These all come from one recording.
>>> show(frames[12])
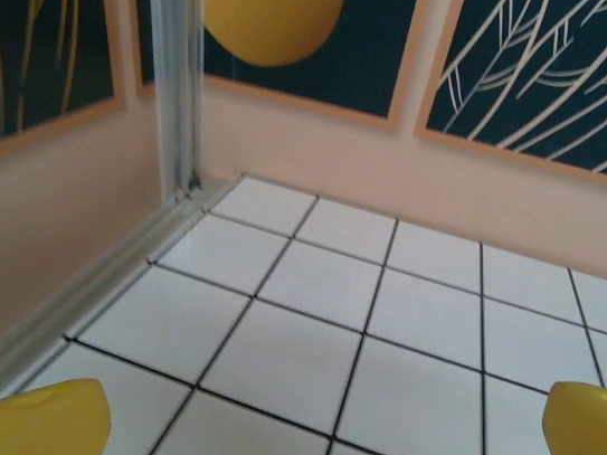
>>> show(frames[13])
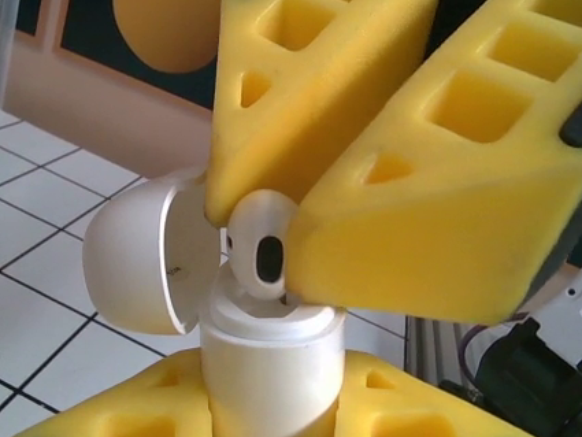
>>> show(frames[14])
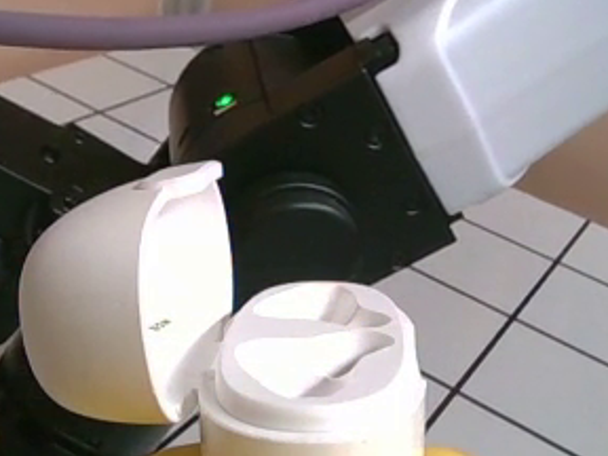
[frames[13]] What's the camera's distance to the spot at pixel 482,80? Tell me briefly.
Maybe 7.1 centimetres.
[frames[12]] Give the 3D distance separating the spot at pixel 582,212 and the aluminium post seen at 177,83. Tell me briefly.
About 46.6 centimetres apart.
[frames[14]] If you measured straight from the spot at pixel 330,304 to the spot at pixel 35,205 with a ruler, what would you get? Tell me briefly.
Best guess: 13.9 centimetres.
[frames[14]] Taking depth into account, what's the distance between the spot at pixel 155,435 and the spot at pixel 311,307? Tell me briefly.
Just about 17.3 centimetres.
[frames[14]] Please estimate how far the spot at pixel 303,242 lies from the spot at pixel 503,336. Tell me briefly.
Somewhere around 40.3 centimetres.
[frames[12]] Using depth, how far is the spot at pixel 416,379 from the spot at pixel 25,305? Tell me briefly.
Around 32.7 centimetres, point to point.
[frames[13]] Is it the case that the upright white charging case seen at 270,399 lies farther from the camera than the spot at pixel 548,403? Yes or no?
no
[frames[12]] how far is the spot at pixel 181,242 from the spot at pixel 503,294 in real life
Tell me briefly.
Around 32.4 centimetres.
